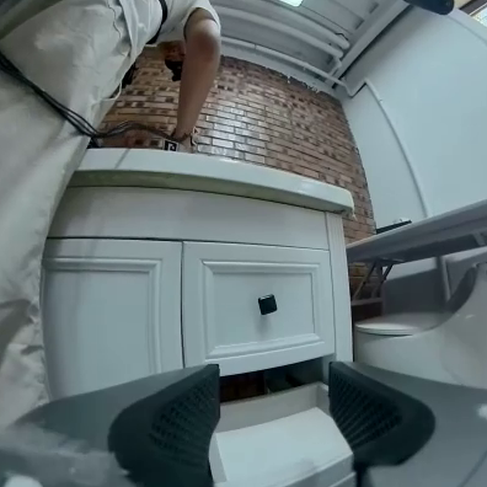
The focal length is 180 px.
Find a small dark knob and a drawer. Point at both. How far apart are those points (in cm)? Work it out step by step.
Small dark knob: at (268, 305), depth ≈ 30.8 cm
Drawer: at (228, 332), depth ≈ 29.2 cm
Difference across the image ≈ 7.9 cm
Depth difference = 30.8 − 29.2 = 1.6 cm
Total distance = √(difference across the image² + depth difference²) = √(7.9² + 1.6²) = 8.1 cm
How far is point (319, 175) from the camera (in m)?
1.092
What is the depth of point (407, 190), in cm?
103.0
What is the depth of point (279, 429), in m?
0.273
